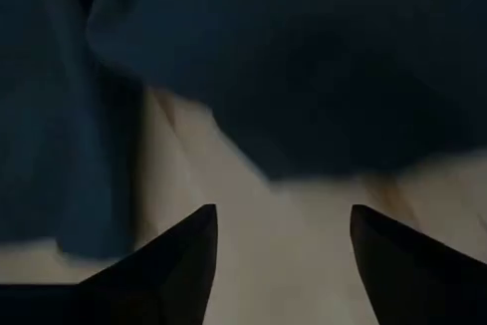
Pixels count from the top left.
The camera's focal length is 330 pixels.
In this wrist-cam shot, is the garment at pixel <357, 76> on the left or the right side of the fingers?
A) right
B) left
A) right
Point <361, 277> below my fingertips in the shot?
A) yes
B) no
A) yes
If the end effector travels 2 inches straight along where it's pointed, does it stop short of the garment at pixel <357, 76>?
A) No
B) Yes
B) Yes
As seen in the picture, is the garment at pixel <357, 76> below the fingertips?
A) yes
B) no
B) no
